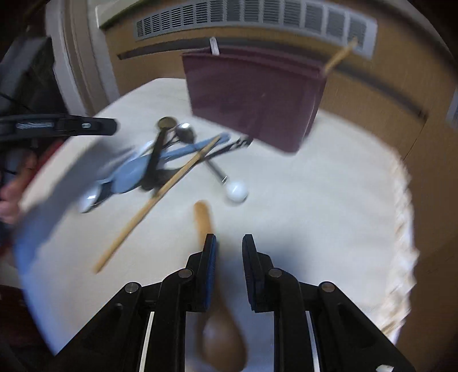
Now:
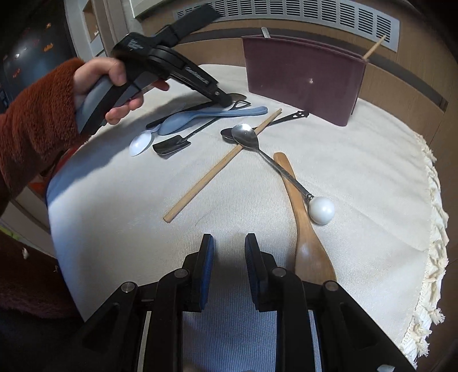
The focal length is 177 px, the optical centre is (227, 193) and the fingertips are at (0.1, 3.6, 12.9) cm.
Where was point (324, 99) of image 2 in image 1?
[273, 121]
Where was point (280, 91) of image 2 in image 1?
[224, 114]
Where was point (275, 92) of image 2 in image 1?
[219, 115]
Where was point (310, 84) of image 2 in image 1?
[257, 106]
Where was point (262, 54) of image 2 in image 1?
[205, 74]
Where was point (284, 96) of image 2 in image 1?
[229, 119]
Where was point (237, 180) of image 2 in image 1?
[154, 237]
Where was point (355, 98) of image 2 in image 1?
[310, 118]
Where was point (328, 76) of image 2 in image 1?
[278, 96]
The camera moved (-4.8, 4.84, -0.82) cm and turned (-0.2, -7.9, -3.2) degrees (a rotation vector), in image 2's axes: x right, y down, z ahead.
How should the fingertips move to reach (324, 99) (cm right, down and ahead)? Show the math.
Same point in image 1: (273, 121)
Lens distortion: too large to triangulate
Depth: about 18.3 cm
Right of the camera: about 12.8 cm
Down from the camera: about -12.5 cm
From the fingertips = (right, down, depth) - fingertips = (12.8, -12.5, 18.3) - (0.1, 3.6, 12.9) = (12.7, -16.1, 5.4) cm
If I closed now, would that point be between the fingertips? no
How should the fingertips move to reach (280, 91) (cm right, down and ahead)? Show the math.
Same point in image 1: (224, 114)
Lens distortion: too large to triangulate
Depth: about 22.5 cm
Right of the camera: about 7.9 cm
Down from the camera: about -15.5 cm
From the fingertips = (right, down, depth) - fingertips = (7.9, -15.5, 22.5) - (0.1, 3.6, 12.9) = (7.8, -19.1, 9.6) cm
If I closed now, would that point be between the fingertips? no
